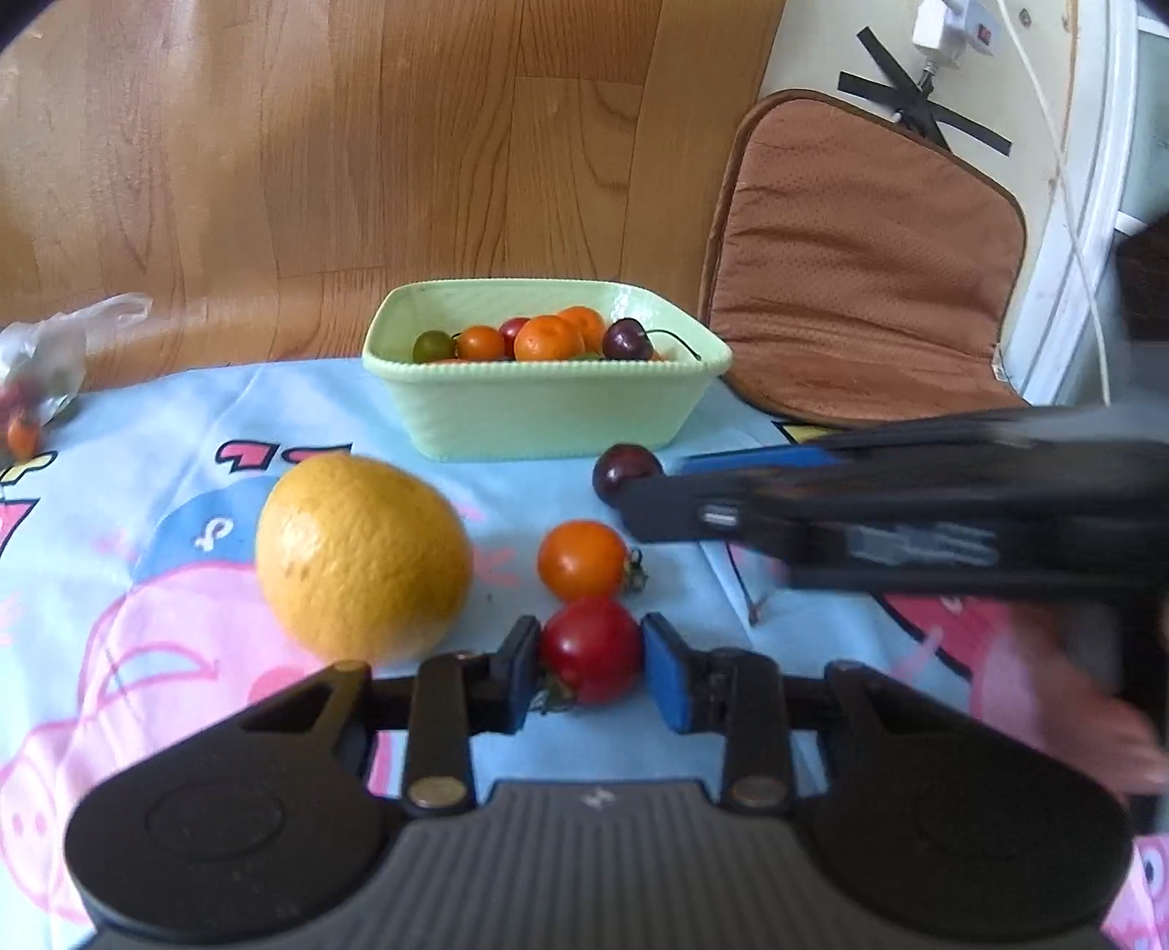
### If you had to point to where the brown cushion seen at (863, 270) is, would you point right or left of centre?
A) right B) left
A

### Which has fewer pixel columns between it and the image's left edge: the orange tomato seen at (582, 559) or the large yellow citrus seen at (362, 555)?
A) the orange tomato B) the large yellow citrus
B

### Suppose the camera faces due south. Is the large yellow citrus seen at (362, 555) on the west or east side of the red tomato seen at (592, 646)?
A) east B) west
A

